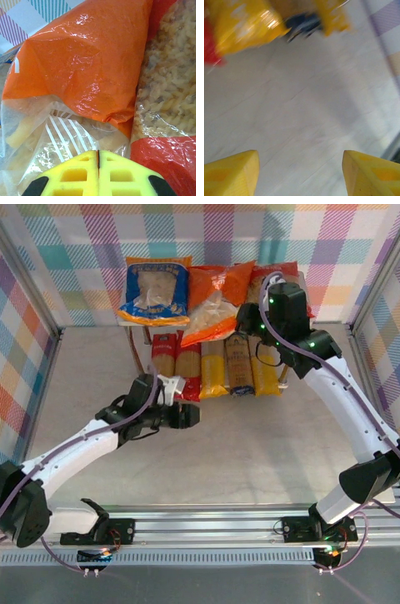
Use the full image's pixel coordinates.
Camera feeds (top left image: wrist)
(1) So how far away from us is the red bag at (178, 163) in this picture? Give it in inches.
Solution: About 3.3 in.
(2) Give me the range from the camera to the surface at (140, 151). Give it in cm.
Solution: About 10.1 cm.
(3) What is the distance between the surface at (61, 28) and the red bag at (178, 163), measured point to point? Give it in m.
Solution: About 0.108 m.
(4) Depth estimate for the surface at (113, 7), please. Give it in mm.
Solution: About 119 mm.
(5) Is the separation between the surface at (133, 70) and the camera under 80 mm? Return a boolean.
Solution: False
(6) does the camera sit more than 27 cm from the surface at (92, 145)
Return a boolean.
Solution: False
